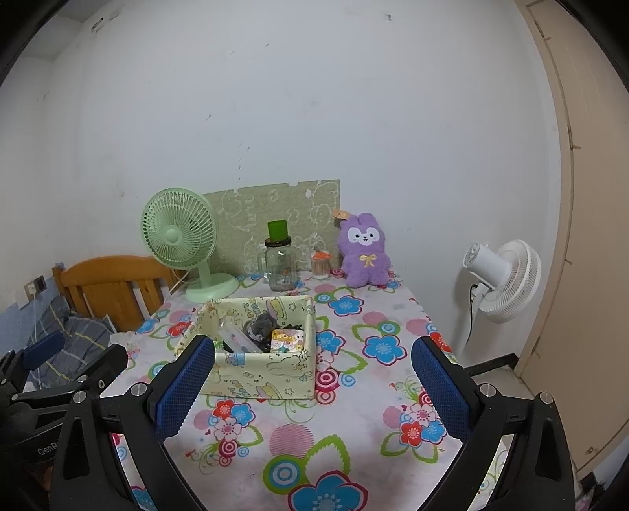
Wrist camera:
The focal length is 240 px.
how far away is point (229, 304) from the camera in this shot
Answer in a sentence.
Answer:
From where the picture was taken, point (229, 304) is about 16.8 inches away.
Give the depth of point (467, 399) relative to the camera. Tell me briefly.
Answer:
By my estimate, point (467, 399) is 2.4 inches from the camera.
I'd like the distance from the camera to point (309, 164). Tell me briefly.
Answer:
The depth of point (309, 164) is 26.6 inches.
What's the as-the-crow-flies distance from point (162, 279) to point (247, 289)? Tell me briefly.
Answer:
The 3D distance between point (162, 279) and point (247, 289) comes to 15.3 inches.
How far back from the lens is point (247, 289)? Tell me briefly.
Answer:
Looking through the camera, point (247, 289) is about 27.5 inches away.
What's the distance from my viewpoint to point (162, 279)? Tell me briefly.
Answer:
The camera's distance to point (162, 279) comes out to 31.4 inches.
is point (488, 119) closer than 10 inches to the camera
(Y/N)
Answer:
N.
